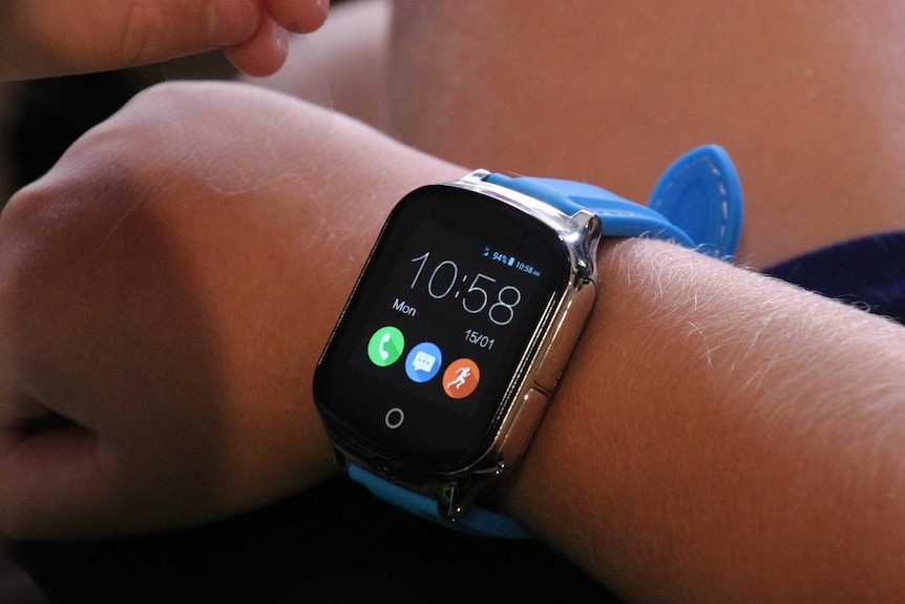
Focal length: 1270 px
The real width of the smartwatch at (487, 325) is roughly 37 mm.
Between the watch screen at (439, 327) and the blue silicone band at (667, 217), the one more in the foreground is the watch screen.
